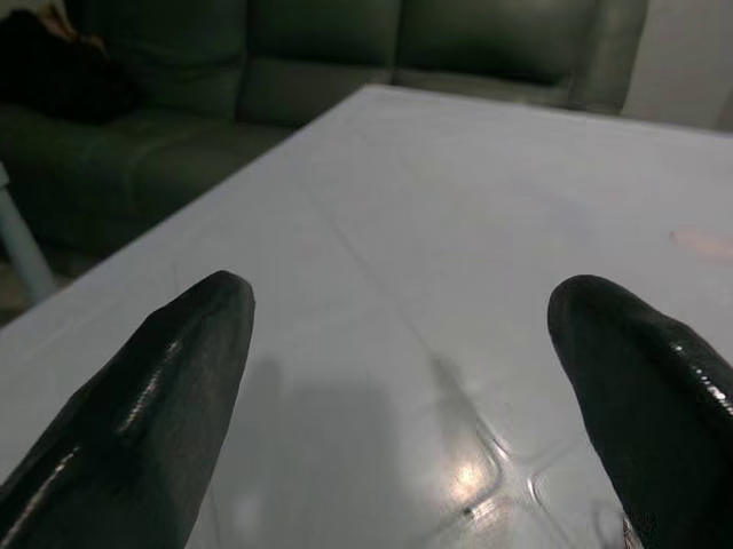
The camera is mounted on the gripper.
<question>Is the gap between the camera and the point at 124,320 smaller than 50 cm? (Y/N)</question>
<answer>Y</answer>
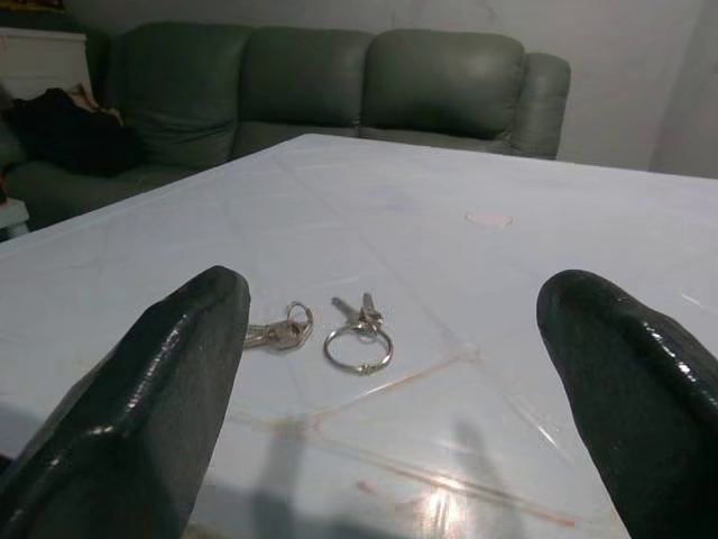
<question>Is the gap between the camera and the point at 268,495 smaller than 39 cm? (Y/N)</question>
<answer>Y</answer>
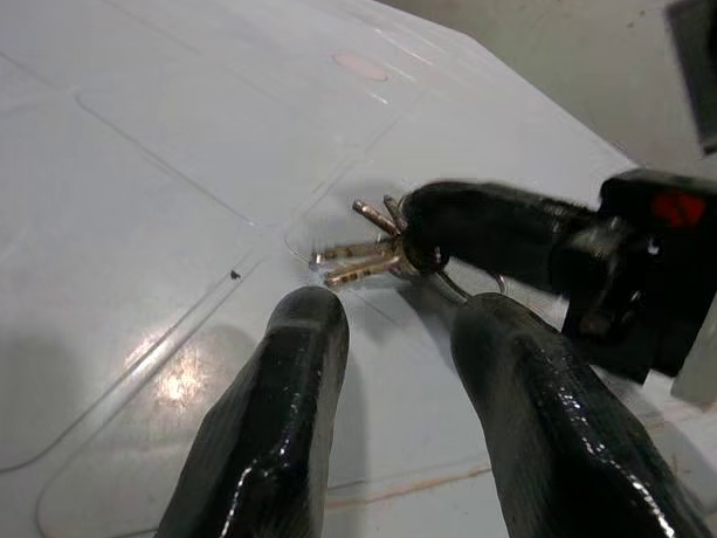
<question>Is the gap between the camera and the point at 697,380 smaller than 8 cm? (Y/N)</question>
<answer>N</answer>
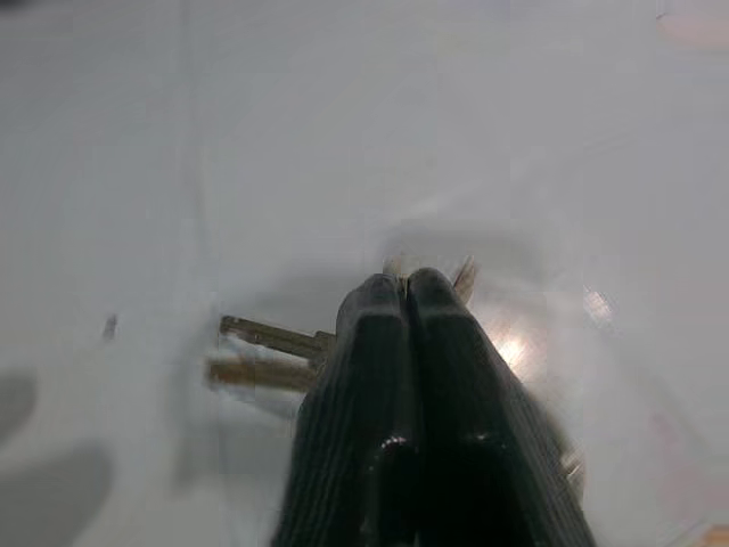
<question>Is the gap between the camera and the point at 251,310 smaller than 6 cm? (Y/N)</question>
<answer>N</answer>
